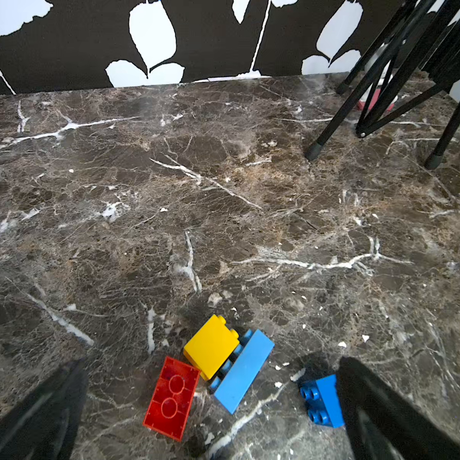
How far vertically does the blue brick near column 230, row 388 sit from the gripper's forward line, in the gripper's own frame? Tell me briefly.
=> Target offset 11.7 cm down.
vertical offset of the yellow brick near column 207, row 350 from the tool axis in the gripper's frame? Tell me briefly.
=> Move the gripper 10.2 cm down.
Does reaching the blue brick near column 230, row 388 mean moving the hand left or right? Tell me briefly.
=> Right for the blue brick near column 230, row 388.
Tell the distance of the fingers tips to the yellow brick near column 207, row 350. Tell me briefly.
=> roughly 13.5 cm
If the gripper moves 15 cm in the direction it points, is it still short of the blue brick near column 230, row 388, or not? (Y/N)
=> N
